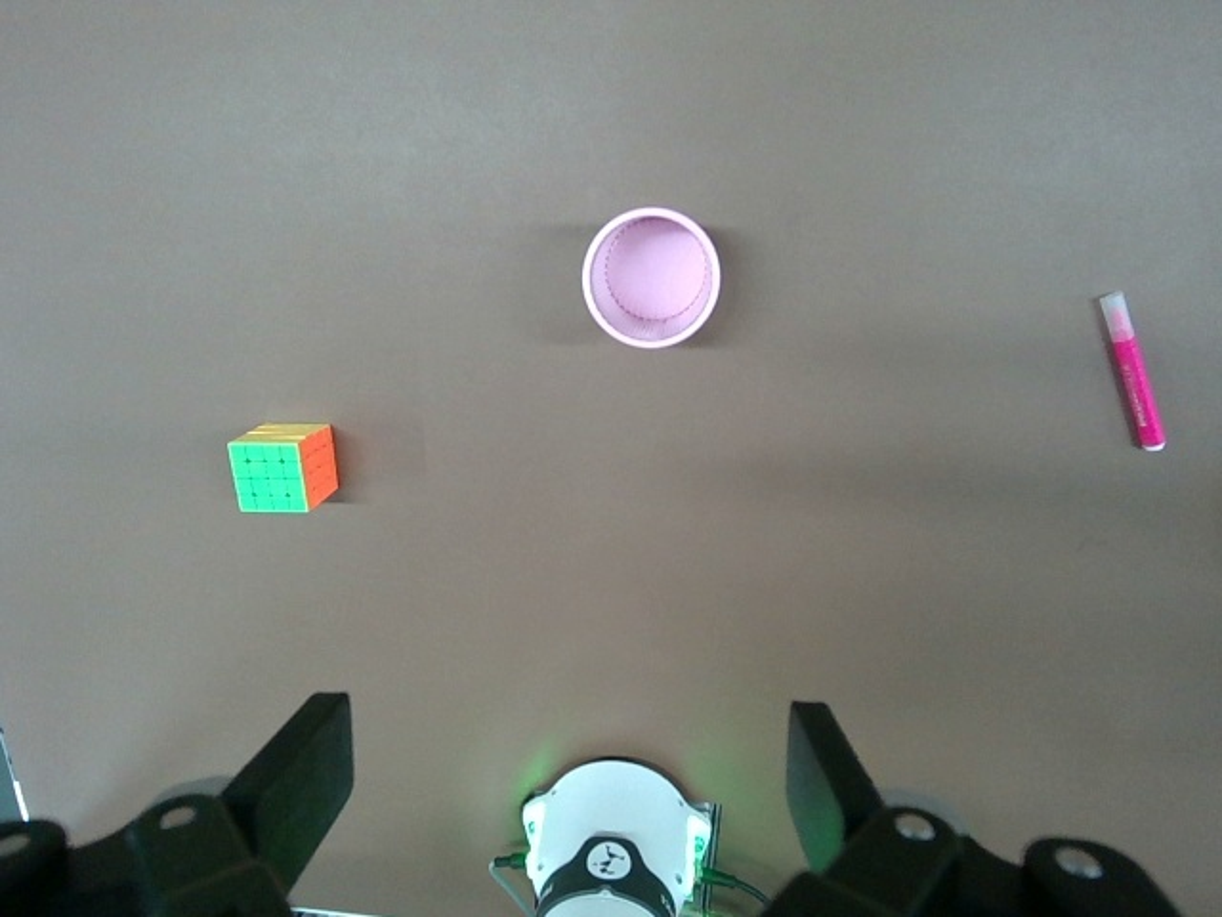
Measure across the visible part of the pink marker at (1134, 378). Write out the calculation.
True size ≈ 13.0 cm
Opposite edges: (1110, 293), (1155, 449)
Size in the image = √((1155 - 1110)² + (449 - 293)²) = 162 px
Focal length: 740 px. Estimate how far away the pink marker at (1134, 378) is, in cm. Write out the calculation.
Depth = focal length · true size / size in the image = 740 · 13.0 / 162 = 59.4 cm
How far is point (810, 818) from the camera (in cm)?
13.2
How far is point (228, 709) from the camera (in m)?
0.74
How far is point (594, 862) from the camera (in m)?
0.65
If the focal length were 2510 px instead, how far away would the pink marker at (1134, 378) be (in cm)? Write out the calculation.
Depth = focal length · true size / size in the image = 2510 · 13.0 / 162 = 201.4 cm
